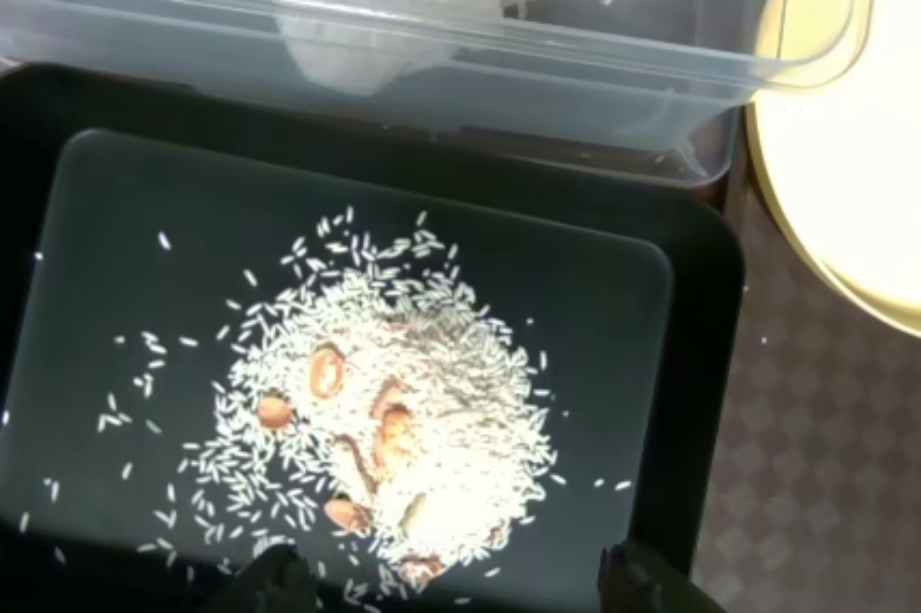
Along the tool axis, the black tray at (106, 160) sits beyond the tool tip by 20 centimeters.
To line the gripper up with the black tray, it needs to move 13 centimeters left.
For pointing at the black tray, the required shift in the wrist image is up.
